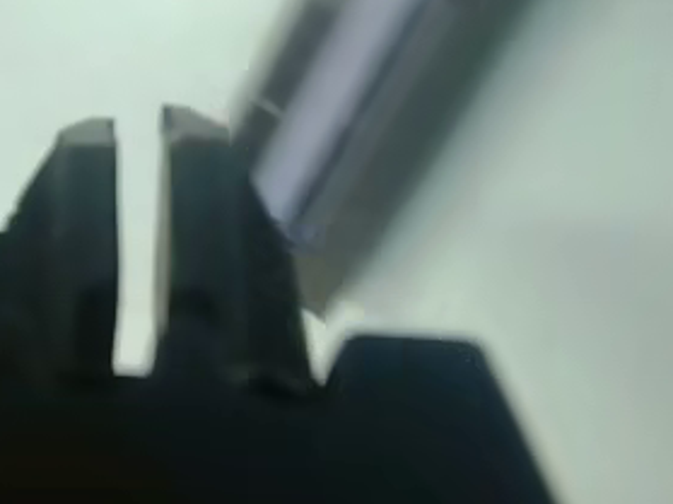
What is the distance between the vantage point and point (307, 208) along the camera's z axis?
0.684 feet

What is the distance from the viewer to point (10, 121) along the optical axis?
26.9 cm

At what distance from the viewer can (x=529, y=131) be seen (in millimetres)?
212

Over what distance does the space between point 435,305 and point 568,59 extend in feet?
0.25

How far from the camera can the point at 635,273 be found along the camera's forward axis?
21.2 cm

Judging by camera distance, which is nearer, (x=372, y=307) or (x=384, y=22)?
(x=384, y=22)

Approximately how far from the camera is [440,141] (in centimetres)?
19.9

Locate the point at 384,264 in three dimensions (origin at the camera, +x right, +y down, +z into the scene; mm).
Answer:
(14, 3, 231)

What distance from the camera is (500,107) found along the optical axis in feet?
0.70

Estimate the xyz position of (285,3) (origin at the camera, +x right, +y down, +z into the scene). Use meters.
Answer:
(-0.015, -0.079, 0.225)

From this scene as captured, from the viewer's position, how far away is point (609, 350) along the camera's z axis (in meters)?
0.22

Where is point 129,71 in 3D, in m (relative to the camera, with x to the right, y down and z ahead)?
(-0.073, -0.066, 0.247)

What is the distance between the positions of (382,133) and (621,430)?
4.01 inches

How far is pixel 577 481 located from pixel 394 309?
65 mm

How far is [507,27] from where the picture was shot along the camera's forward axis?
190 mm

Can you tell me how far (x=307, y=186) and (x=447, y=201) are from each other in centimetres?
4.2

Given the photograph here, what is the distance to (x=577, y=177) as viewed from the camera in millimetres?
211

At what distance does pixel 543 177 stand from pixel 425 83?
0.143 ft
